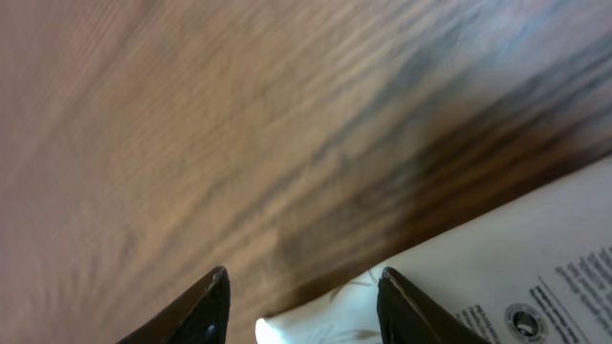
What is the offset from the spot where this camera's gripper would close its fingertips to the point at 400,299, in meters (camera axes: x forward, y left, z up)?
(-0.020, -0.024, 0.004)

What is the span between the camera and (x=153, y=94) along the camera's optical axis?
0.500 feet

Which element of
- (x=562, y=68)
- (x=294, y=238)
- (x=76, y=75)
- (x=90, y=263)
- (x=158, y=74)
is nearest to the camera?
(x=562, y=68)

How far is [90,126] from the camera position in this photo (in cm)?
18.3

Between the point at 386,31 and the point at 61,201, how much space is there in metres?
0.23

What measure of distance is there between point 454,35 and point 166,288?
179mm

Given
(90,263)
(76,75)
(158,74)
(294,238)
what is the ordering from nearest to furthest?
(294,238)
(158,74)
(76,75)
(90,263)

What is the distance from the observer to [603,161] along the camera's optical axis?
7.7 cm

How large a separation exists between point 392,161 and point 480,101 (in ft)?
0.10

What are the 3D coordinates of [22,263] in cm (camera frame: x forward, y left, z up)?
(26.2, 23.9, -7.9)

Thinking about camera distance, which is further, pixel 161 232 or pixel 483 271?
pixel 161 232

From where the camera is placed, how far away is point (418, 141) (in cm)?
9.8

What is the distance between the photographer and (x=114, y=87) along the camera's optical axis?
0.17 m

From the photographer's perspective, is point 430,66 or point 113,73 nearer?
point 430,66

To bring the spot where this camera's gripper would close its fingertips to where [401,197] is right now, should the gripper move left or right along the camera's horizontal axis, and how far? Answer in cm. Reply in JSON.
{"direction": "right", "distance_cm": 3.3}

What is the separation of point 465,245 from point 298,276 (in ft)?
0.22

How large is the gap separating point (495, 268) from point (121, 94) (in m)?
0.18

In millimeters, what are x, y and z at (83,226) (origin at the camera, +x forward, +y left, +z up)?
(204, 146, -37)

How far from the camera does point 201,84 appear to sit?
0.14m

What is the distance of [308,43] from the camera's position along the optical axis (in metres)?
0.11

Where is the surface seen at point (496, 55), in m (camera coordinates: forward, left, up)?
(0.085, -0.053, 0.032)

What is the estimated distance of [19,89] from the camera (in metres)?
0.22

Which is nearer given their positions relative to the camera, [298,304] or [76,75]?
[298,304]

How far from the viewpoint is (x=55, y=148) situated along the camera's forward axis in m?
0.21

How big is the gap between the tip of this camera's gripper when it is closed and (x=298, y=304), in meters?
0.04

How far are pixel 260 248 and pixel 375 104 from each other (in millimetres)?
77

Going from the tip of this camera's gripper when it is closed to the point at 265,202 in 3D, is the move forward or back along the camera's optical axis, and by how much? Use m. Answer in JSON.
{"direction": "forward", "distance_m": 0.035}
